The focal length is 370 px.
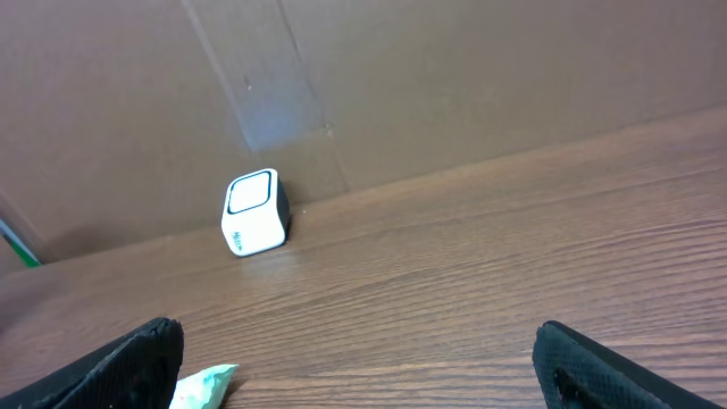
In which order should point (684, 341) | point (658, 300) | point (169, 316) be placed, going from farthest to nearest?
point (169, 316) → point (658, 300) → point (684, 341)

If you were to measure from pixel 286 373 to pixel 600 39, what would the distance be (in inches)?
22.23

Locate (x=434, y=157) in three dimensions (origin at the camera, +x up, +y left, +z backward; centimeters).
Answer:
(7.5, -12.2, -60.7)

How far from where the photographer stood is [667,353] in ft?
0.81

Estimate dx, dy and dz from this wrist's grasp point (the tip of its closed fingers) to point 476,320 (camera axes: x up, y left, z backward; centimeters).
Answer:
(-6.8, -10.2, -22.6)

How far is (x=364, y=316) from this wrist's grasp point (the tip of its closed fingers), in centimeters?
28.7

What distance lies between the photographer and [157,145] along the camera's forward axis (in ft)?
2.23

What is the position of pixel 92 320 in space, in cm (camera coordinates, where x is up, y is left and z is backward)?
(-17.5, 39.6, -54.0)

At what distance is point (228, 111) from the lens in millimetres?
624

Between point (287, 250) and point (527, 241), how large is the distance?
32.4cm

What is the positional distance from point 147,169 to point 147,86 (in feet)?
0.54

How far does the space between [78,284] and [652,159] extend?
93.9 centimetres

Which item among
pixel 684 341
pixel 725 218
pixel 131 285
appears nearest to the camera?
pixel 684 341

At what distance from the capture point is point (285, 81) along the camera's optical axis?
0.58m

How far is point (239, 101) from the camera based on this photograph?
0.61 m

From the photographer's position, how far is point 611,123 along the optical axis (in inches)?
21.23

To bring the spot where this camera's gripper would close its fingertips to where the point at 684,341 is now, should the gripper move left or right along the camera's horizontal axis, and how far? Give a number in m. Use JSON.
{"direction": "right", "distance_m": 0.222}

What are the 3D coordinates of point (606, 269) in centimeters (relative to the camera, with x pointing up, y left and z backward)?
(-5.9, -21.8, -32.4)

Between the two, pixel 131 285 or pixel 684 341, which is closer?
pixel 684 341

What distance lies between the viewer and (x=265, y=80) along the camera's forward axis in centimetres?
58.9

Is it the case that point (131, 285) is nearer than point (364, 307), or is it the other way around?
point (364, 307)

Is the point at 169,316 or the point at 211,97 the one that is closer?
the point at 169,316

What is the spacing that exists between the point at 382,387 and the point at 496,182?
0.34 m

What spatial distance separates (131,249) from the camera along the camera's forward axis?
0.76 m

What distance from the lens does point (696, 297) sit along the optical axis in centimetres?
27.5

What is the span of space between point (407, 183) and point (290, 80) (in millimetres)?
251

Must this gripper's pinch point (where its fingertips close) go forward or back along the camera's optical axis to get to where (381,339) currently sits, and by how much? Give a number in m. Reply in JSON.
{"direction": "forward", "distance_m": 0.242}
